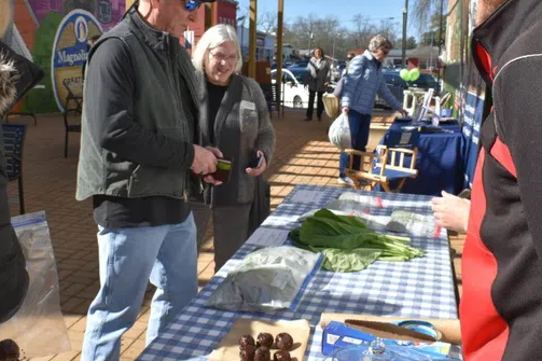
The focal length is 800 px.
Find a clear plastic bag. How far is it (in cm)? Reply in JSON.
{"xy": [38, 300], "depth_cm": 180.9}
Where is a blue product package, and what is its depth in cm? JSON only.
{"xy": [429, 349], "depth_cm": 170.5}
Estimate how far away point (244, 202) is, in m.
2.99
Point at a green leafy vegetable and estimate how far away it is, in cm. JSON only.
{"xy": [349, 243], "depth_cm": 241.4}
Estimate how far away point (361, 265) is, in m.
2.27
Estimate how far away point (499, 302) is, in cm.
123.2
